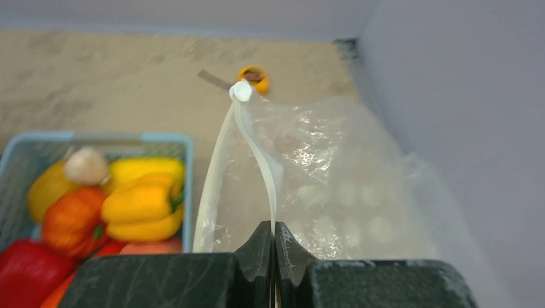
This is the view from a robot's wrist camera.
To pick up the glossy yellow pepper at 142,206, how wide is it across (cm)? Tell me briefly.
To fit around the glossy yellow pepper at 142,206, the fingers should spread 8.7 cm.
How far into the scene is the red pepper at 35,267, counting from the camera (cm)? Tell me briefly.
In camera coordinates, the red pepper at 35,267 has a depth of 28.5 cm.
